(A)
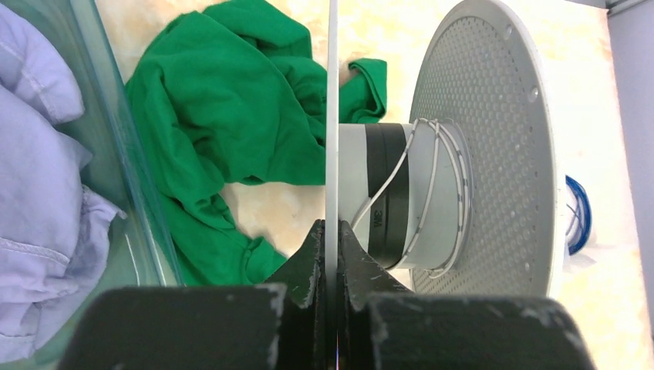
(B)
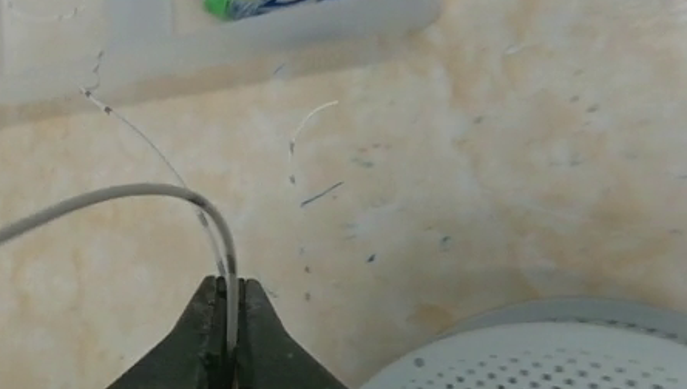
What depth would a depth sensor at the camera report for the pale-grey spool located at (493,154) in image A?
144mm
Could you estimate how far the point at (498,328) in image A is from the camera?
31mm
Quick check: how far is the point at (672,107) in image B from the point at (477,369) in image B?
125mm
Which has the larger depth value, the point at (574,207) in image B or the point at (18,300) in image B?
the point at (18,300) in image B
